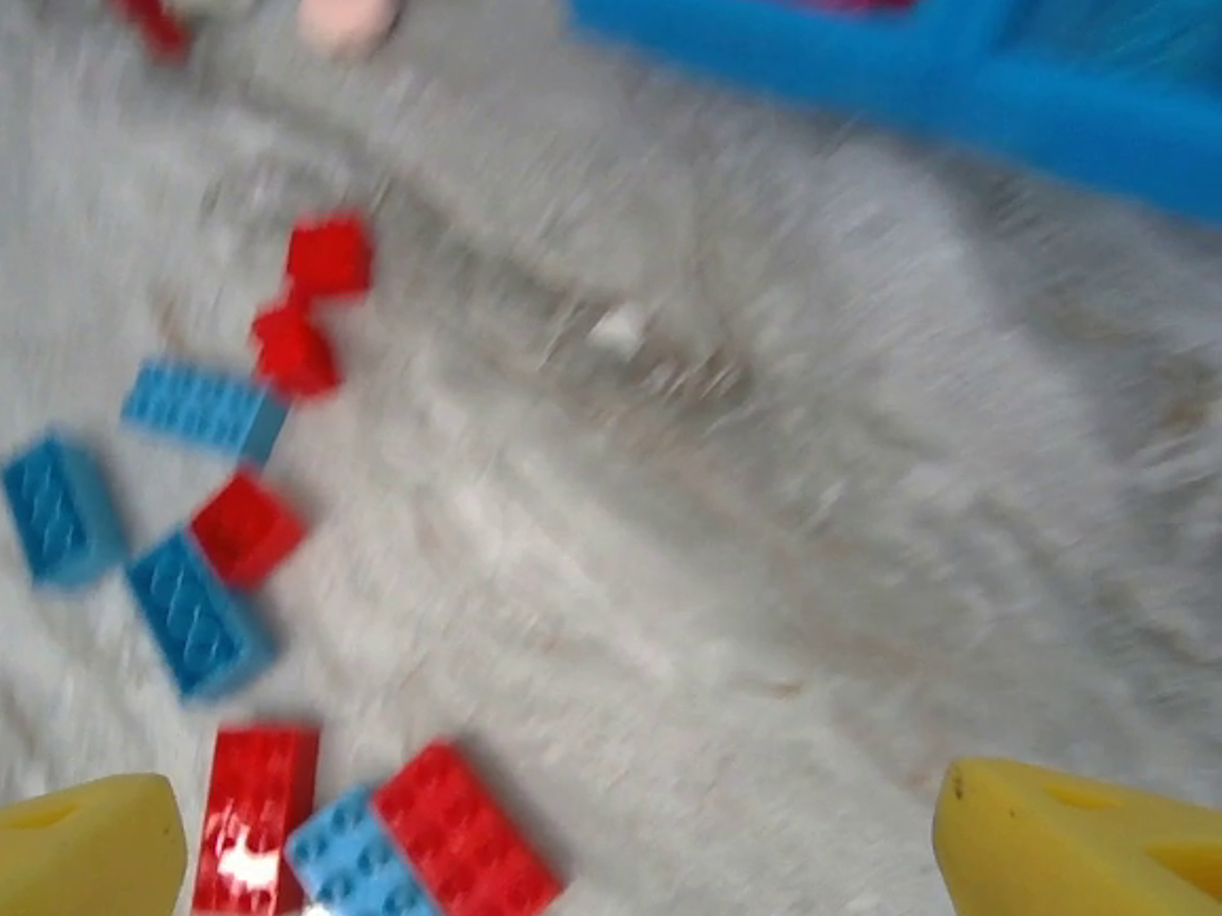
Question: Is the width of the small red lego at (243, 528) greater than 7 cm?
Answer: No.

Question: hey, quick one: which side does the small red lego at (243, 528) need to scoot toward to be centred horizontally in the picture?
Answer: Right.

